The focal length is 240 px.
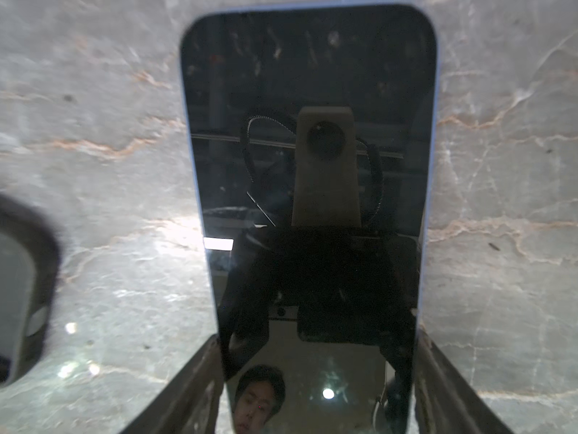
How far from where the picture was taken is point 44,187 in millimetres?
102

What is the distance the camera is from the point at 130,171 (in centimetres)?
9.5

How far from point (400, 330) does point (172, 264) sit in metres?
0.091

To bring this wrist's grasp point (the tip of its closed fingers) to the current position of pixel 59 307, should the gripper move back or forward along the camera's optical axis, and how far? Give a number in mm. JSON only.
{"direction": "forward", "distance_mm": 22}

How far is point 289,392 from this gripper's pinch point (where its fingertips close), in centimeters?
1.9

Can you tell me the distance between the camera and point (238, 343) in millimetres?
97

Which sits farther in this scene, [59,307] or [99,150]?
[59,307]

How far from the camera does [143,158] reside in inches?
3.67

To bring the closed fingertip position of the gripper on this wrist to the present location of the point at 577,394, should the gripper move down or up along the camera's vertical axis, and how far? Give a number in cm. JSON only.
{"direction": "down", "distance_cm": 2.3}

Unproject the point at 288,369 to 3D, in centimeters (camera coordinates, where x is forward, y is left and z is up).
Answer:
(9.6, -0.1, -5.4)

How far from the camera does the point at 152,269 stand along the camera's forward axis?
105 millimetres

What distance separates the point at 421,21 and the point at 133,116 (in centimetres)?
9.8

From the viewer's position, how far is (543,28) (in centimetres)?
6.3

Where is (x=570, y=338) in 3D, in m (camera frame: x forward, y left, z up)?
(0.086, -0.111, -0.045)

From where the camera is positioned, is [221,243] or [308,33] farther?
[221,243]

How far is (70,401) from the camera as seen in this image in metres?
0.131

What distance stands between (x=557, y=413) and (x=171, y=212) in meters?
0.178

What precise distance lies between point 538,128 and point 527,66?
0.061 ft

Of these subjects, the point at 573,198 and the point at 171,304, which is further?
the point at 171,304

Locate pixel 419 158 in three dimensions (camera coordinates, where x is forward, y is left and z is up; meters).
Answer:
(0.077, -0.044, 0.018)

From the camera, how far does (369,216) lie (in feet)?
0.271

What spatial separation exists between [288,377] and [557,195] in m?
0.114

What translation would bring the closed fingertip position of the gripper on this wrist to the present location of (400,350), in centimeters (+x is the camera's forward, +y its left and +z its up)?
(-0.7, -3.2, 0.1)

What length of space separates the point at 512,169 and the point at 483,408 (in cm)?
6.8

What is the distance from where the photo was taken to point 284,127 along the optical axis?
81mm
